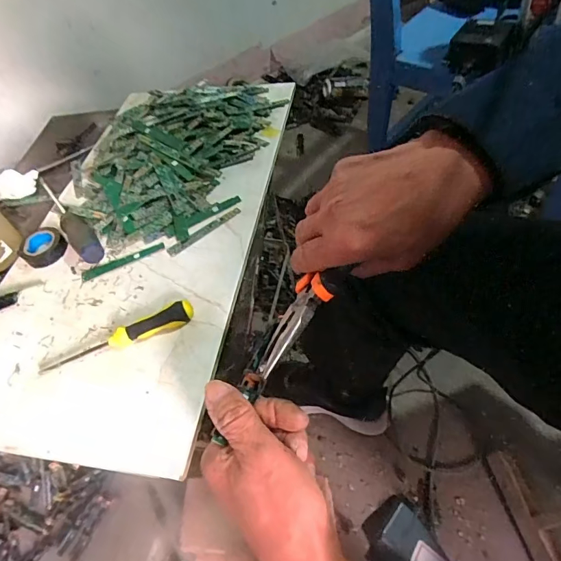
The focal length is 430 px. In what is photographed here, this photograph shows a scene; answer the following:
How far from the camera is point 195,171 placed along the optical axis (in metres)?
0.529

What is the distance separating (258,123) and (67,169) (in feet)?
0.929

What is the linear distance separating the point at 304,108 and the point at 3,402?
1008 millimetres

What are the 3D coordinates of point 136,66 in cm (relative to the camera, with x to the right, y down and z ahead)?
(-41.3, -61.3, 121.9)

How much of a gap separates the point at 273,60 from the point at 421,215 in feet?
3.662

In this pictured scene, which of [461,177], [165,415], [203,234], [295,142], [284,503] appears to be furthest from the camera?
[295,142]

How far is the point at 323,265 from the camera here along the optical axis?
0.296 metres

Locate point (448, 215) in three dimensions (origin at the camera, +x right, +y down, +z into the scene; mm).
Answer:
(103, -40, 262)

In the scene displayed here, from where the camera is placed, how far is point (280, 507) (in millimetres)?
221

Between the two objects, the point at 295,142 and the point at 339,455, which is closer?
the point at 339,455

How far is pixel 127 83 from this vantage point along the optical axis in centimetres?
119.3

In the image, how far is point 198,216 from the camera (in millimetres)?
512

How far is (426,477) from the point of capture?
693mm

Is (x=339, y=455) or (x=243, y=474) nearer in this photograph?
(x=243, y=474)

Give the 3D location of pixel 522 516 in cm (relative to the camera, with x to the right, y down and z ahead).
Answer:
(35.7, 34.7, 62.8)

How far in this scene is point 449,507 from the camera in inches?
26.09

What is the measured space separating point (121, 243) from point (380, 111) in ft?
2.574

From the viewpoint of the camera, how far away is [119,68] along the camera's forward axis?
45.82 inches

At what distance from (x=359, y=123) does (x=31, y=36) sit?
84.2cm

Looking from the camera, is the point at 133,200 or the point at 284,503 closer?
the point at 284,503

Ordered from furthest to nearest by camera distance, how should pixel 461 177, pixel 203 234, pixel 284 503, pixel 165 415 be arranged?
pixel 203 234 > pixel 165 415 > pixel 461 177 > pixel 284 503

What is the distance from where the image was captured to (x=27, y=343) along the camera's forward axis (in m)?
0.439

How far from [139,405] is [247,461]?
0.187 m
